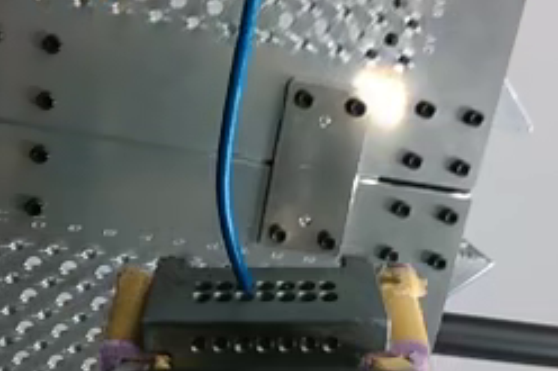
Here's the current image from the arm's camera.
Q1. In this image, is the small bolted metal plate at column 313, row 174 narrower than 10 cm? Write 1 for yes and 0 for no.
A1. 1

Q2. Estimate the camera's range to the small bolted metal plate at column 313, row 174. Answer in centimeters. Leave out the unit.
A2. 39.0

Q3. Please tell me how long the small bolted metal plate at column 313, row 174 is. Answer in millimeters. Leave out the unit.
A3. 96

